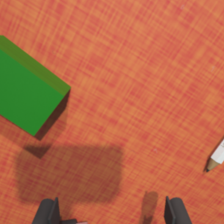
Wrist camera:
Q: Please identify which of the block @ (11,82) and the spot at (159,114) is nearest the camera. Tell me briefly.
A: Looks like the block @ (11,82).
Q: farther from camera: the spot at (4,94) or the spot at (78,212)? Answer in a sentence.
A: The spot at (78,212) is further away.
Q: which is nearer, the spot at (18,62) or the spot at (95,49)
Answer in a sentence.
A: It looks like the spot at (18,62) is nearer.
